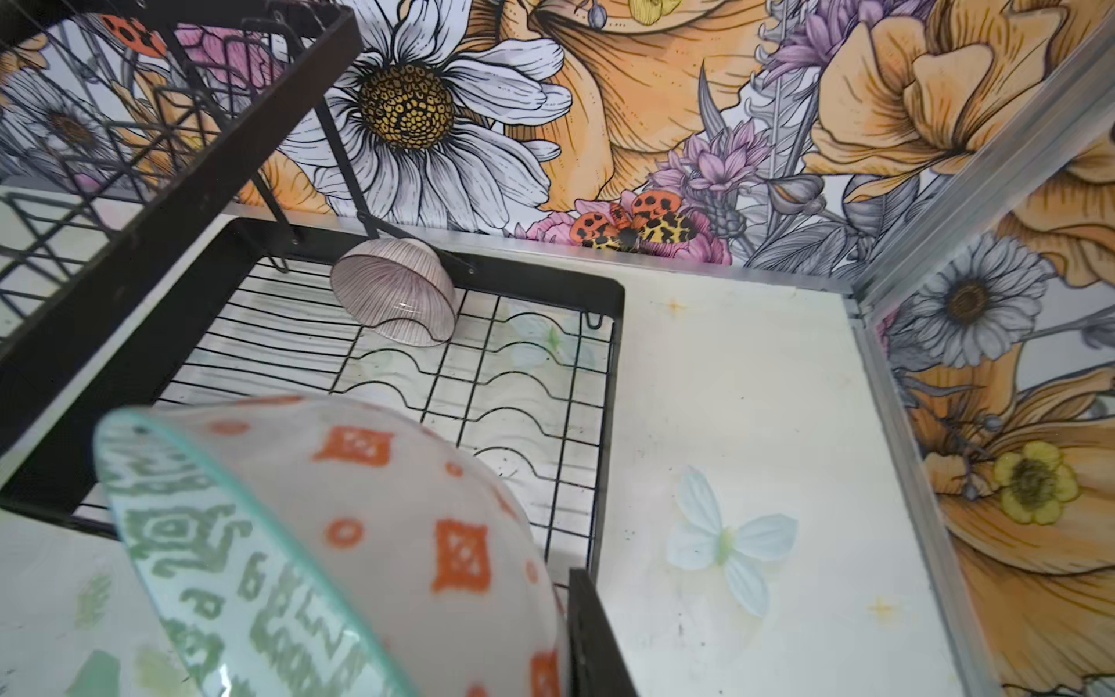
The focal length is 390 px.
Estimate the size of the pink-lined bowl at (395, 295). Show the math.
True size ~ 11.0 cm
Edge pixels: (366, 240), (426, 346)
Size in pixels = sqrt((426 - 366)**2 + (346 - 240)**2) = 122 px
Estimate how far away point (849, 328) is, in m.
0.443
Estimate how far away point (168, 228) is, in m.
0.144
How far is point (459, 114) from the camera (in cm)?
40.0
